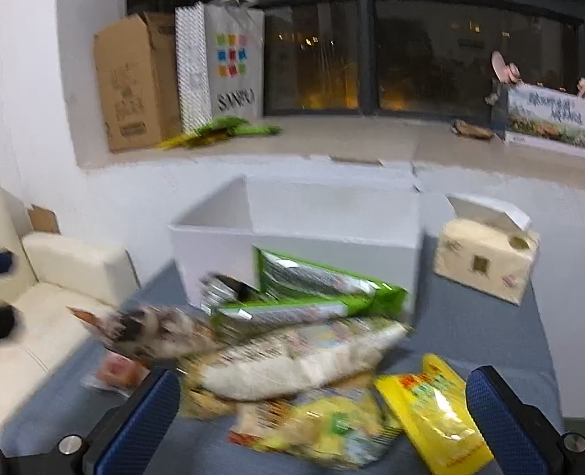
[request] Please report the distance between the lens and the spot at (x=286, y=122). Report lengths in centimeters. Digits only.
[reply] 102.3
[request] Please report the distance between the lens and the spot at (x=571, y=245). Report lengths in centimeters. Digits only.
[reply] 45.8
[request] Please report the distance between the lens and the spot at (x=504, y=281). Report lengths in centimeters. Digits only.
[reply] 37.7
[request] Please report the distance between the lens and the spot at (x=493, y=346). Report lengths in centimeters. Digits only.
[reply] 32.4
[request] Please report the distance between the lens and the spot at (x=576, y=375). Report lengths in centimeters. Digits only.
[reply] 54.2
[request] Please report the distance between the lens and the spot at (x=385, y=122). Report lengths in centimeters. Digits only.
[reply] 92.3
